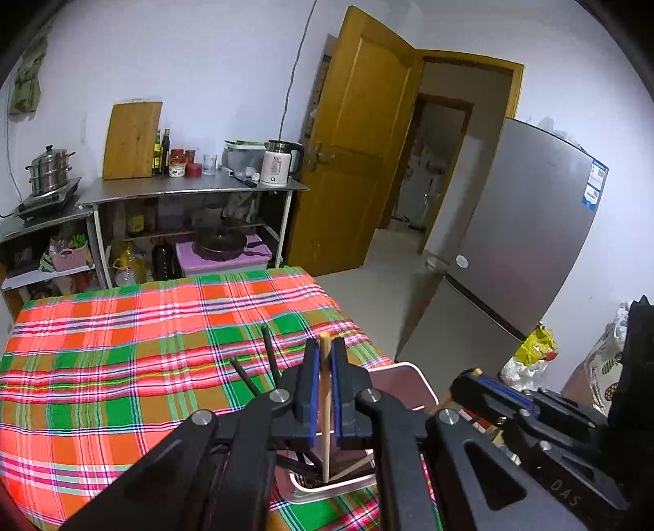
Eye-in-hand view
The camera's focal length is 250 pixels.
How much more depth does point (327, 227) have than point (258, 348)?
Options: 4.3 feet | 2.2 feet | 1.2 feet
Answer: 4.3 feet
Estimate the camera's range to point (421, 302).
Options: 6.6 feet | 3.7 feet
Answer: 6.6 feet
Camera distance of point (372, 294)?
Options: 10.6 feet | 6.3 feet
Answer: 6.3 feet
Compute the depth of point (433, 345) in camera coordinates.
Options: 3.7 feet | 1.9 feet
Answer: 3.7 feet
What is the true 3D distance from point (421, 302) to point (258, 348)?
Options: 6.1 feet | 2.9 feet | 8.9 feet | 4.2 feet
Answer: 6.1 feet
What's the spatial distance between point (283, 413) and point (322, 216)?
Options: 5.3 feet | 8.7 feet
Answer: 5.3 feet
